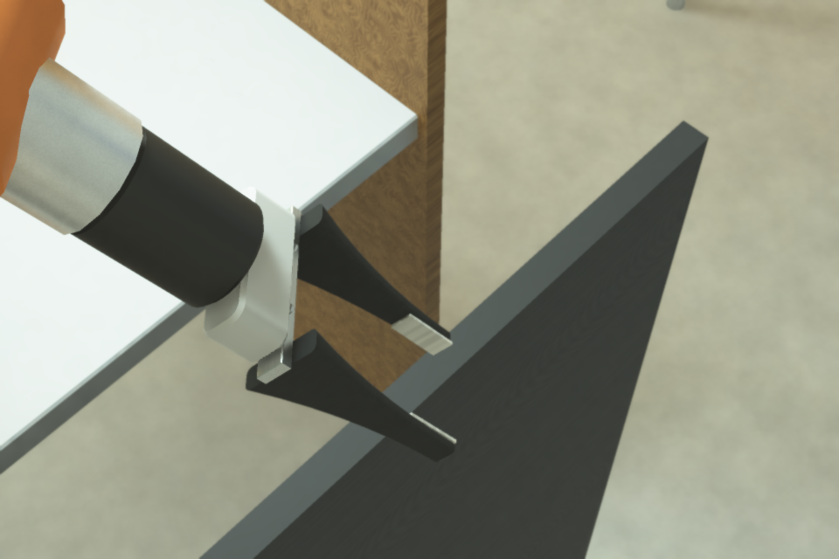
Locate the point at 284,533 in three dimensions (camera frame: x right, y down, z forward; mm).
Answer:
(-70, 132, 675)

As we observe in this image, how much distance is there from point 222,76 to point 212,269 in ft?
1.84

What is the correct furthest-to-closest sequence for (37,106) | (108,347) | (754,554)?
(754,554)
(108,347)
(37,106)

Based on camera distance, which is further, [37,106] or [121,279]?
[121,279]

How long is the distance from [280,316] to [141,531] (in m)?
1.05

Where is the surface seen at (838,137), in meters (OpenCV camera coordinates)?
(0.587, -0.199, 1.824)

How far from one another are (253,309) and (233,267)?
0.02 metres

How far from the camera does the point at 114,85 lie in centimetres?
104.0

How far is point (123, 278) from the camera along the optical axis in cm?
94.0

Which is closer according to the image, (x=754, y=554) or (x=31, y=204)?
(x=31, y=204)

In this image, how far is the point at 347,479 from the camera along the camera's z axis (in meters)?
0.70

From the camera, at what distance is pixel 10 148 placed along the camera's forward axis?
45.1cm

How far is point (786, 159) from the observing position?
180.3 cm

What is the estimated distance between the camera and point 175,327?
0.94 m

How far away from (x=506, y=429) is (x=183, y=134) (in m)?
0.35

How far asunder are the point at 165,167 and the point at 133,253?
0.118 ft

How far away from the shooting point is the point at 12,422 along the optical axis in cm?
87.7

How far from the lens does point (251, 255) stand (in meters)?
0.52

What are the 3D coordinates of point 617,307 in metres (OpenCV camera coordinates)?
(0.136, 0.020, 0.895)

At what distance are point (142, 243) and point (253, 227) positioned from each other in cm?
4.6

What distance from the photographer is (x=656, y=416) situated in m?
1.59

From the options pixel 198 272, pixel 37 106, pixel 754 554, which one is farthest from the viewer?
pixel 754 554

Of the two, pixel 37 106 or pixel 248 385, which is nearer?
pixel 37 106
